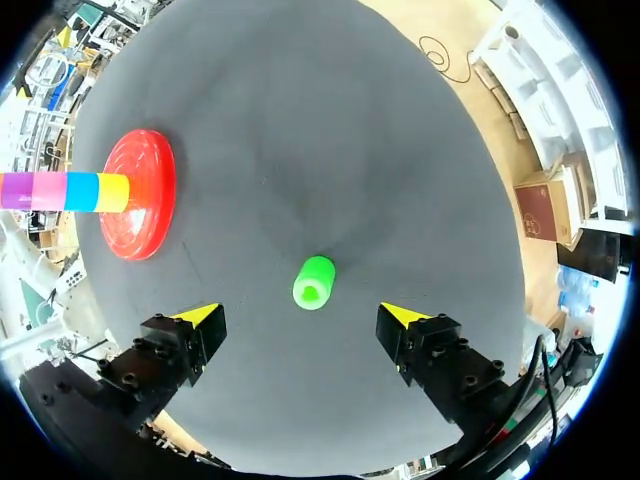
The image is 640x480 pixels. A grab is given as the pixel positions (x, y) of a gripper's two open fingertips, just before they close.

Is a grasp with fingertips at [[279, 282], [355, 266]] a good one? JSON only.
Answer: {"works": true}

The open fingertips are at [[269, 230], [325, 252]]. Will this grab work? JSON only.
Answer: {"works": false, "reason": "slips"}

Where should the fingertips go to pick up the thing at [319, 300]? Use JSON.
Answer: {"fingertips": [[289, 266], [345, 288]]}

